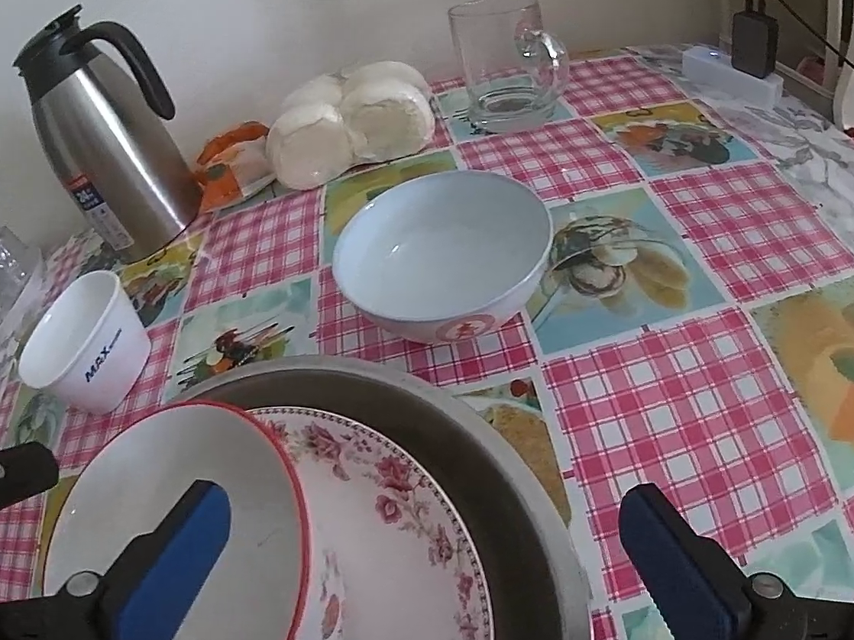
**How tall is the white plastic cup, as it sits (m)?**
~0.06 metres

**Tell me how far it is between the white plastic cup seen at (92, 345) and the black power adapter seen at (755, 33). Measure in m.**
~0.63 metres

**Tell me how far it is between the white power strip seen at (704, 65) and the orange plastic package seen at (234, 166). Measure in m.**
~0.50 metres

